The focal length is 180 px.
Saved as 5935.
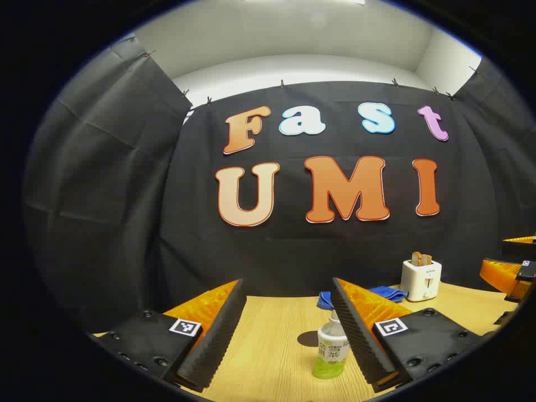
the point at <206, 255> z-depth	74.2 cm
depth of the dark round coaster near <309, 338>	31.5 cm
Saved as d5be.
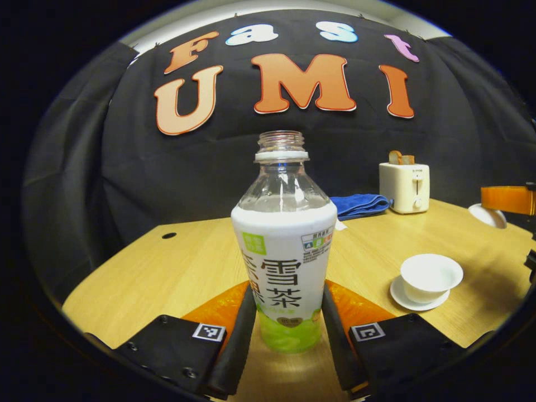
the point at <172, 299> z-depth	19.5 cm
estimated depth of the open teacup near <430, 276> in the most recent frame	10.3 cm
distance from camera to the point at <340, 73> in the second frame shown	43.6 cm
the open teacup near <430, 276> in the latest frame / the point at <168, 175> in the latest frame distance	72.2 cm
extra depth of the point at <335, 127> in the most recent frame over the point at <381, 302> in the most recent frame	36.6 cm
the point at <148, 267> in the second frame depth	29.2 cm
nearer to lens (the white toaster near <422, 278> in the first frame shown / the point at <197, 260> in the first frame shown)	the white toaster near <422, 278> in the first frame shown
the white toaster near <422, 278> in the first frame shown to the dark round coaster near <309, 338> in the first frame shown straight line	42.1 cm
